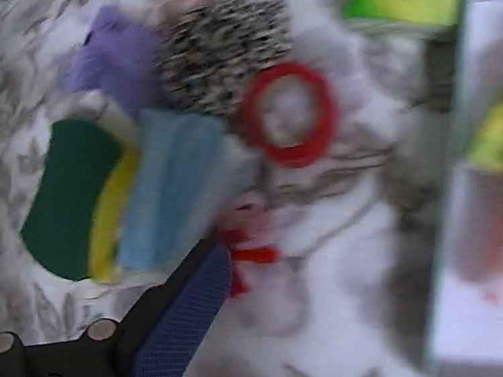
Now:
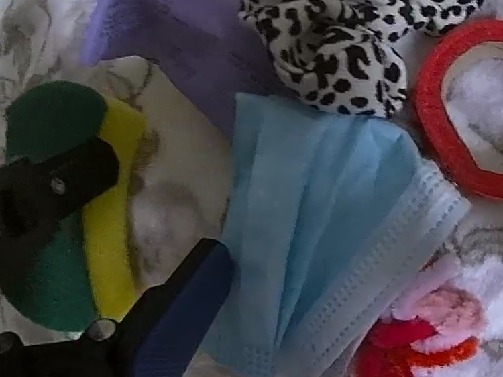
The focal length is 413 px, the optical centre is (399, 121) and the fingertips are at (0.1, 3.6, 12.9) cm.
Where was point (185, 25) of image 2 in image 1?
[126, 71]
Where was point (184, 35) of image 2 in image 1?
[125, 77]
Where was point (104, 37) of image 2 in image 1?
[79, 81]
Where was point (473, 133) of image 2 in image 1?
[282, 128]
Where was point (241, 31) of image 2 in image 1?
[155, 73]
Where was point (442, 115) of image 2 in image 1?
[258, 117]
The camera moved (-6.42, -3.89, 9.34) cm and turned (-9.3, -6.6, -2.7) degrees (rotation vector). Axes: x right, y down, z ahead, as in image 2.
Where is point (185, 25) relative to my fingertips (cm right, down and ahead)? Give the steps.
Same point in image 1: (126, 71)
Lens distortion: too large to triangulate
Depth ≈ 11.4 cm
Right of the camera ≈ -6.7 cm
Down from the camera ≈ -3.0 cm
Offset = (right, down, depth) − fingertips = (-6.7, -3.0, 11.4) − (0.1, 3.6, 12.9) = (-6.8, -6.6, -1.5) cm
Would the fingertips close on that exact spot? no
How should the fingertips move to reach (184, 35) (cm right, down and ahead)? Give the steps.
Same point in image 1: (125, 77)
Lens distortion: too large to triangulate
Depth ≈ 11.7 cm
Right of the camera ≈ -6.9 cm
Down from the camera ≈ -2.7 cm
Offset = (right, down, depth) − fingertips = (-6.9, -2.7, 11.7) − (0.1, 3.6, 12.9) = (-7.0, -6.3, -1.2) cm
Would the fingertips close on that exact spot? no
